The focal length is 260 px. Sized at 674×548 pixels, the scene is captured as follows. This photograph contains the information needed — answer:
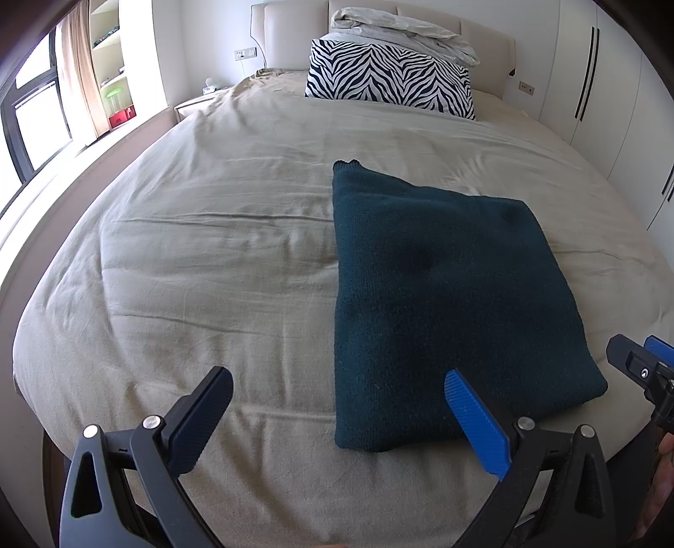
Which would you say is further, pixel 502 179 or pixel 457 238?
pixel 502 179

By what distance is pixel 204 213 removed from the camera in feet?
0.88

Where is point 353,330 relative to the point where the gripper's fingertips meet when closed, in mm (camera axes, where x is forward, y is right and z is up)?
(25, 10, 11)

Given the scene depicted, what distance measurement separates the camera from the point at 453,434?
0.12m

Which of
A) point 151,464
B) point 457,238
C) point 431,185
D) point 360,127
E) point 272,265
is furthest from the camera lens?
point 360,127

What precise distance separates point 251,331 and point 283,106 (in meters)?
0.67

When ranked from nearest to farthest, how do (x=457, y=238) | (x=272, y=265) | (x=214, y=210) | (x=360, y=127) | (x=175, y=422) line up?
(x=175, y=422) < (x=457, y=238) < (x=272, y=265) < (x=214, y=210) < (x=360, y=127)

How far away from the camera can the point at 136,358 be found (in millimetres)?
165

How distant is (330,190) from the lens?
0.996 ft

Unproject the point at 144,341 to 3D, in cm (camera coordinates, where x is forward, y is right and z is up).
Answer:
(17.4, -16.5, -4.3)

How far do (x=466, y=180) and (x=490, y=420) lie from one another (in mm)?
392

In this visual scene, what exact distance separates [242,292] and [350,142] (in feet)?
1.12

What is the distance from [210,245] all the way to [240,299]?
79 mm

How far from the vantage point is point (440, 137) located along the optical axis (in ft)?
1.51

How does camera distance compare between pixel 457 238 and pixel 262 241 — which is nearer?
pixel 457 238

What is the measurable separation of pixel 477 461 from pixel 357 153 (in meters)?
0.43

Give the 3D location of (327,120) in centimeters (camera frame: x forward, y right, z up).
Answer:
(47.9, -2.1, 37.4)

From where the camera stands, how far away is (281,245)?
24.5 centimetres

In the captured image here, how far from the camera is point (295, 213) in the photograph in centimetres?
27.4

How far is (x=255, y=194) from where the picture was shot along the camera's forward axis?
293 millimetres

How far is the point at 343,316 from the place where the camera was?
0.538 feet

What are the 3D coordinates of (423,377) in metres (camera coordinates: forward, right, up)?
(0.135, 0.049, -0.049)

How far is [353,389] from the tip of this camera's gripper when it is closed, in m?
0.02

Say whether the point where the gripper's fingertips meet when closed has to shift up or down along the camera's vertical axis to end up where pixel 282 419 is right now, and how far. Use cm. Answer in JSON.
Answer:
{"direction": "down", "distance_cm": 4.9}

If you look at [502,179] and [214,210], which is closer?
[214,210]

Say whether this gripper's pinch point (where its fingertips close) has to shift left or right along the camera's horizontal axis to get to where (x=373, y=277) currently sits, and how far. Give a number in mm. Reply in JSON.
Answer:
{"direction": "right", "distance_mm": 24}

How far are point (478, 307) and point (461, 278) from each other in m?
0.03
